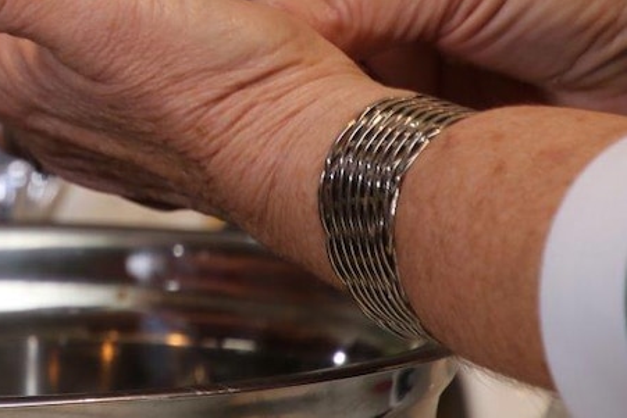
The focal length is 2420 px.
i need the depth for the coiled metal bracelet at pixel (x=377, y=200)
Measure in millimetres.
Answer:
538 mm
